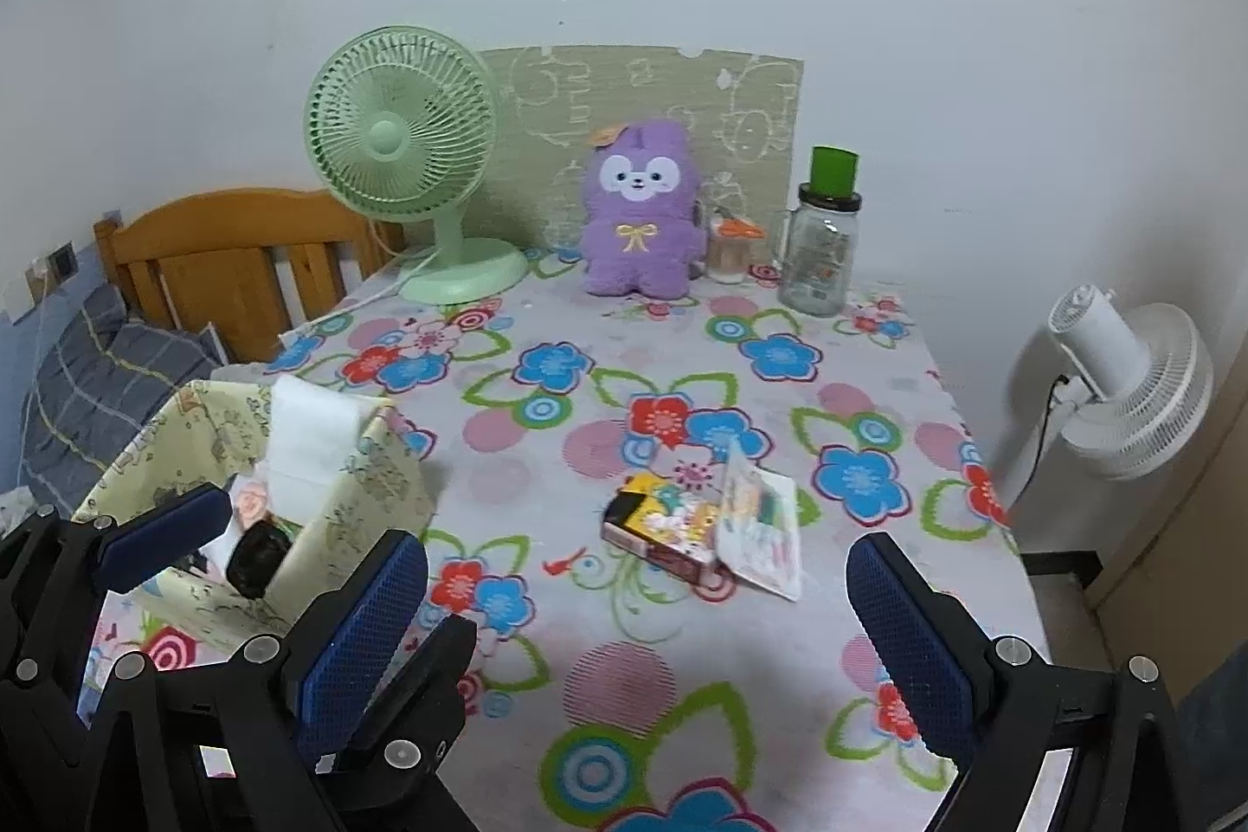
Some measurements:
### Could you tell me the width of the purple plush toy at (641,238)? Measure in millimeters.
Maybe 124 mm.

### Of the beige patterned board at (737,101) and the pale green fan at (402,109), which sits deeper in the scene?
The beige patterned board is deeper.

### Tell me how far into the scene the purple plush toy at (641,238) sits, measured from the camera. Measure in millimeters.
About 572 mm from the camera.

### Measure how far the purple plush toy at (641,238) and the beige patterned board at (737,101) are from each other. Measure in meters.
Around 0.23 m.

